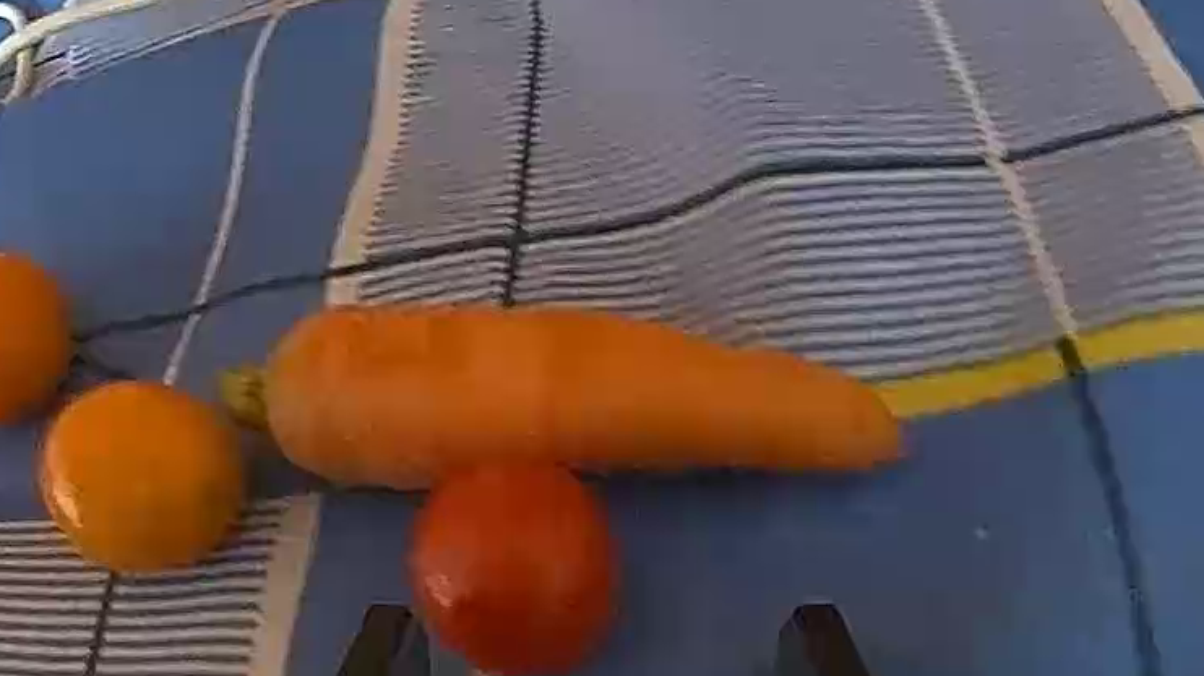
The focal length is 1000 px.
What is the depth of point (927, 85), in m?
0.184
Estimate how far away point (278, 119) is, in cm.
23.8
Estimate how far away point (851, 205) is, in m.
0.171
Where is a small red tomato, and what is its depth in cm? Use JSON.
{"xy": [513, 566], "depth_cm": 12.7}
